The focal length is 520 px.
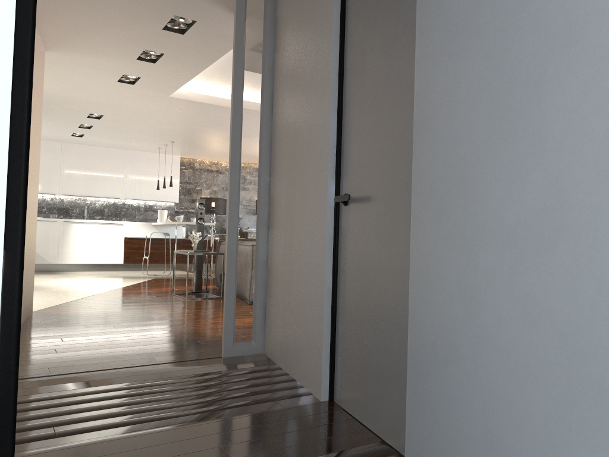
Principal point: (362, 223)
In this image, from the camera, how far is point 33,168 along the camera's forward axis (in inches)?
182

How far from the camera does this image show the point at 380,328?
2.10 m

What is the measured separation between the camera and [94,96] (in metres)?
6.68

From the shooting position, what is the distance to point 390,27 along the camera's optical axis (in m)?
2.12

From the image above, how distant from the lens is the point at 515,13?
42.9 inches

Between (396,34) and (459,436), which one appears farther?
(396,34)

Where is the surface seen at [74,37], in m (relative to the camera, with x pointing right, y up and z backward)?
(-2.56, 1.65, -4.67)

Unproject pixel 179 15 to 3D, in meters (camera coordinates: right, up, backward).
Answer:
(-1.43, 1.64, -4.13)

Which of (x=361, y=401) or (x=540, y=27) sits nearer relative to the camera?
(x=540, y=27)

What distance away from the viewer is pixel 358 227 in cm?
232

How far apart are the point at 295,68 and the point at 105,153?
29.4ft

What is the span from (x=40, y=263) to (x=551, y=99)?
10779 mm

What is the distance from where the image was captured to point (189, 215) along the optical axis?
1197 cm

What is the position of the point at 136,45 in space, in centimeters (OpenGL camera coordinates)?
(-207, 163, -481)

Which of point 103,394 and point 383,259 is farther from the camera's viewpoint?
point 103,394

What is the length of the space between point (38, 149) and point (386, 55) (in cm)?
417

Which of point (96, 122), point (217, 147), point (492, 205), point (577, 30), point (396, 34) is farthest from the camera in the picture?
point (217, 147)

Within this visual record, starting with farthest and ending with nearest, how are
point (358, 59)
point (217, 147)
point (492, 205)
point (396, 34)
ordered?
point (217, 147) → point (358, 59) → point (396, 34) → point (492, 205)

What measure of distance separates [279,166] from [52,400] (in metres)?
1.74

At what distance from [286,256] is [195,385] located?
87cm

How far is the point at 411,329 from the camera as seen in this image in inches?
55.8

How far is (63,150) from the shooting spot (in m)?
10.2

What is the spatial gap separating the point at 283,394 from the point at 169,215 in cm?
995
